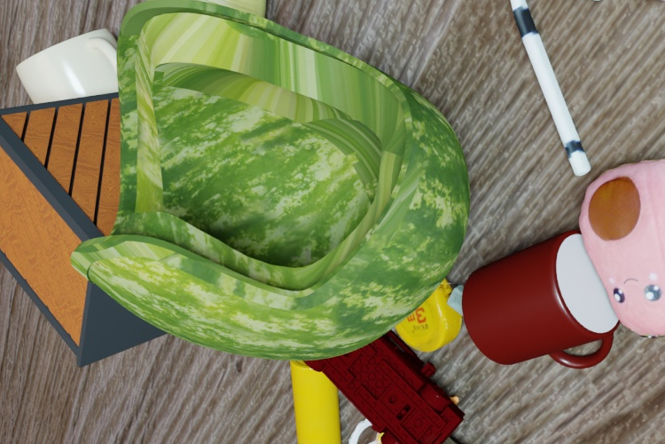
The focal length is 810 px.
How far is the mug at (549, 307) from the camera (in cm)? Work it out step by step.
Edges: (473, 342), (603, 286)
Actual size ≈ 9.7 cm
Size in pixels = √((603 - 473)² + (342 - 286)²) = 142 px
Distance = focal length × actual size / size in pixels = 810 × 9.7 / 142 = 55.3 cm
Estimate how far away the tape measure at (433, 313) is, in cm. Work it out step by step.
Edges: (401, 339), (452, 289)
Actual size ≈ 5.7 cm
Size in pixels = √((452 - 401)² + (339 - 289)²) = 71 px
Distance = focal length × actual size / size in pixels = 810 × 5.7 / 71 = 65.0 cm
